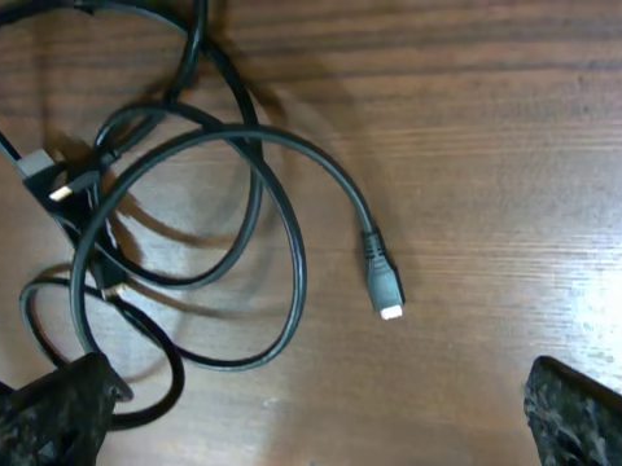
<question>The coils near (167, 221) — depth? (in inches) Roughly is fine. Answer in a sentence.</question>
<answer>The distance between the lens and the coils near (167, 221) is 9 in.</answer>
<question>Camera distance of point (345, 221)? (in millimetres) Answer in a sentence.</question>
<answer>The estimated depth of point (345, 221) from the camera is 191 mm.</answer>
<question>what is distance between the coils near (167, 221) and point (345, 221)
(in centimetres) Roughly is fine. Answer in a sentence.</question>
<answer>Taking depth into account, the coils near (167, 221) and point (345, 221) are 9 cm apart.</answer>
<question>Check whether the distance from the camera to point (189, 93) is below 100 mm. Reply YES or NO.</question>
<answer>NO</answer>
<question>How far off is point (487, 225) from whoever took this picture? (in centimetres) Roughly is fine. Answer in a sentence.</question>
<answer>The estimated depth of point (487, 225) from the camera is 17 cm.</answer>
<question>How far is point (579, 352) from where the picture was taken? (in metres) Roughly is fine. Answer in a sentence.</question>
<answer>The range from the camera to point (579, 352) is 0.19 m.</answer>
